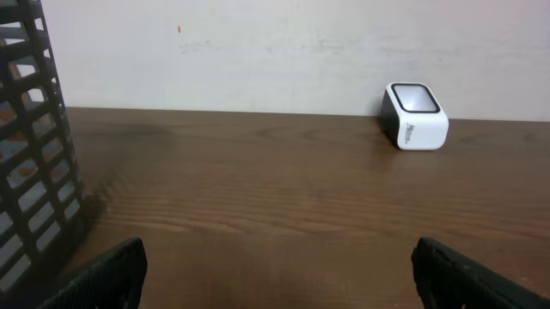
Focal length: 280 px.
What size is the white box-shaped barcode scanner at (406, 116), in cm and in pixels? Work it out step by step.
True span ~ 12.6 cm
Opposite edges: (379, 116), (447, 116)
Apparent span = 447 - 379 = 68 px
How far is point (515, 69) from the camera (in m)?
0.57
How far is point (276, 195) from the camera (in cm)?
37.8
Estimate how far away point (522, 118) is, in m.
0.63
